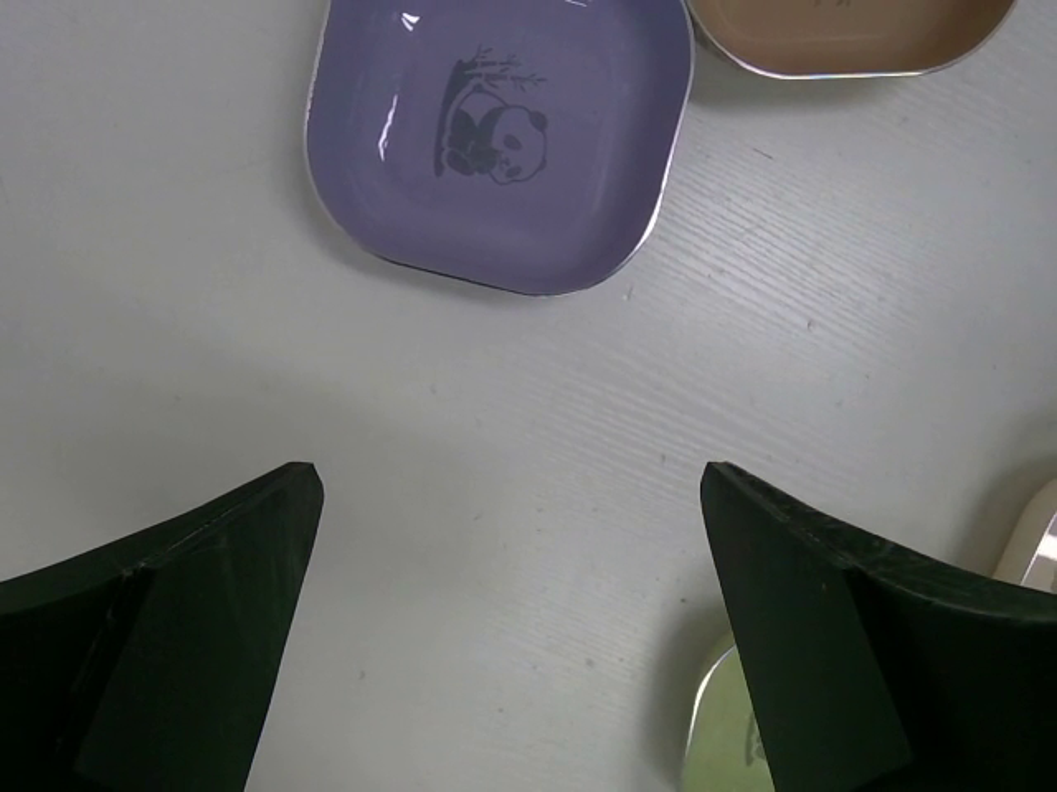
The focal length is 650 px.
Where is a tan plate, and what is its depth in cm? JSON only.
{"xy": [795, 40], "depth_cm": 28.2}
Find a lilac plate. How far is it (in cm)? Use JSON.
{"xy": [489, 139], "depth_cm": 28.2}
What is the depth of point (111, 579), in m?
0.08
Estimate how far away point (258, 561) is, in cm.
11.8
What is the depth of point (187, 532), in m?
0.10
